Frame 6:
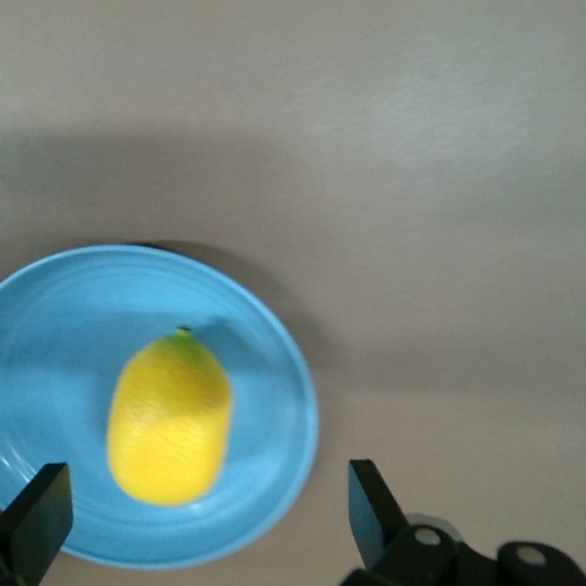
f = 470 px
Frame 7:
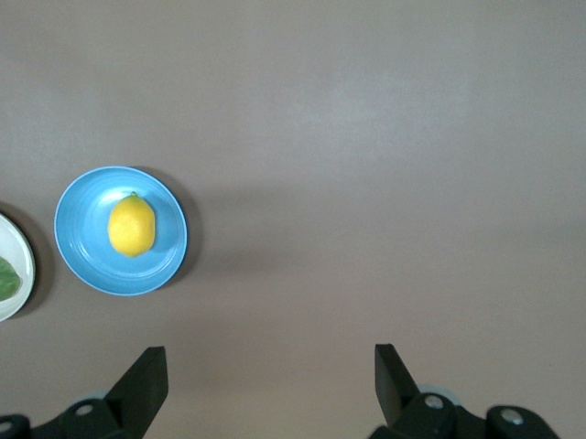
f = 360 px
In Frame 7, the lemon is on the left.
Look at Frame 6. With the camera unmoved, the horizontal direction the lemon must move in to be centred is right.
